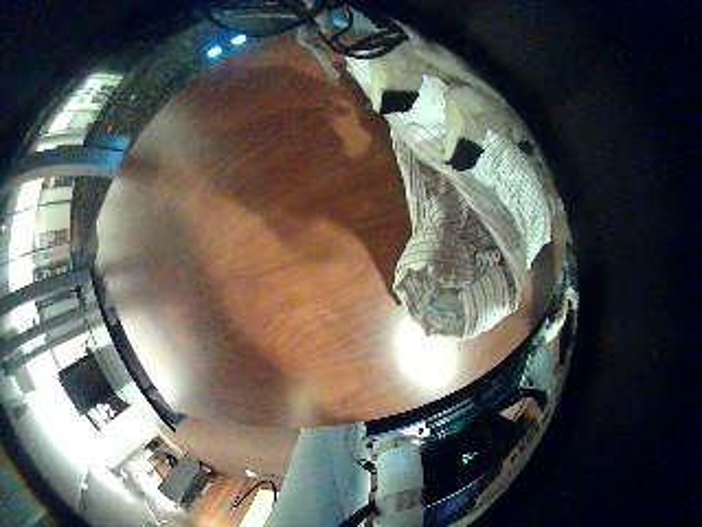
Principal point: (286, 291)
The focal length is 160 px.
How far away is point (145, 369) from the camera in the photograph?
1.055 feet

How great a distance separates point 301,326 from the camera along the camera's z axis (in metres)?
0.16

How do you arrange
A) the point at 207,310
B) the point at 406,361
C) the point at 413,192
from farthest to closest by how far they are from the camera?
the point at 207,310 > the point at 406,361 > the point at 413,192

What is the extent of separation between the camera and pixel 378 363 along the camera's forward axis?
14.5 centimetres

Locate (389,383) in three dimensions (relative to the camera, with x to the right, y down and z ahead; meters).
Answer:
(0.113, 0.099, 0.145)

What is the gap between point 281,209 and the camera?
0.447ft

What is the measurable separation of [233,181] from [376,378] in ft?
0.83

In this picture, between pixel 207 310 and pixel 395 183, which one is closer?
pixel 395 183

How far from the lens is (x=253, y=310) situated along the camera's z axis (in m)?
0.17

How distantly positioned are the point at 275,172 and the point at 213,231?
0.09m

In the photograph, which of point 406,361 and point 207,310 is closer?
point 406,361

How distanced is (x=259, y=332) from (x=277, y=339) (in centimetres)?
2.1

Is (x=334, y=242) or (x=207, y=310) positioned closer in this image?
(x=334, y=242)

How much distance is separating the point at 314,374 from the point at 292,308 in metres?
0.08

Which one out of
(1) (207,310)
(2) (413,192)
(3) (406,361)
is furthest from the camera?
(1) (207,310)

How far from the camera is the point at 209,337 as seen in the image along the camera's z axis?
0.662 ft

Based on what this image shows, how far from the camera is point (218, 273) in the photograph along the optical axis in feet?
0.56

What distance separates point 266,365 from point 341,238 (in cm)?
15.9

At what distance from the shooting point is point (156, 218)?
18.4 cm

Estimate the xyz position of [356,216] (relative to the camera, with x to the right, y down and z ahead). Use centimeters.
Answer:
(5.8, -6.2, 12.0)

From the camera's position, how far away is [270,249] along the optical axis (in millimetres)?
148

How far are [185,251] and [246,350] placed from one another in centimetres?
14.2

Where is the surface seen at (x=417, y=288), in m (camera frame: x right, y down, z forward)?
(0.096, -0.003, 0.099)
